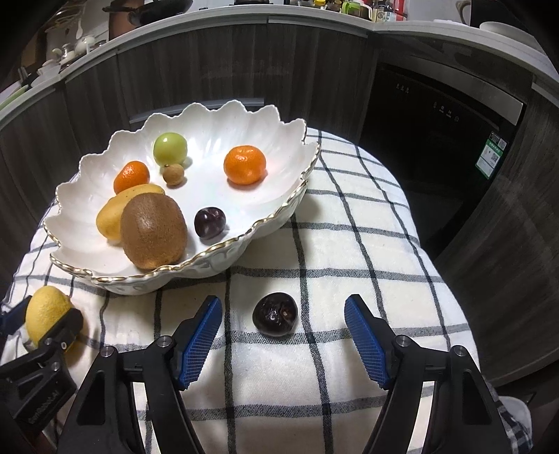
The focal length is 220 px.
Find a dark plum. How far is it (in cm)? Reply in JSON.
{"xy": [275, 314], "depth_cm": 12.8}
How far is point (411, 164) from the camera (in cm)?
49.9
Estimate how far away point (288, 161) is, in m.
0.209
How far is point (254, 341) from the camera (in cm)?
13.5
